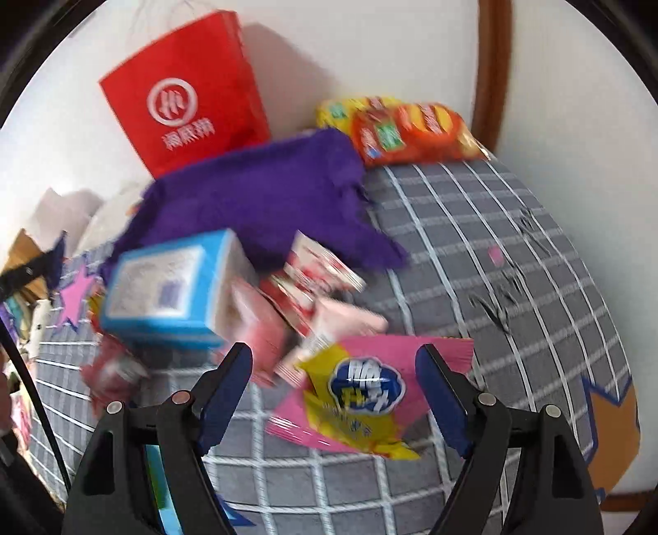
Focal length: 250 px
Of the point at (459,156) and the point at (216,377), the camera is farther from the point at (459,156).
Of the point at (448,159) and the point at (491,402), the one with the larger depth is the point at (448,159).
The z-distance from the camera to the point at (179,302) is 163 millimeters.
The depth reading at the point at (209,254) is 182 millimeters.
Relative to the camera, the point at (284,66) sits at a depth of 329 millimeters.
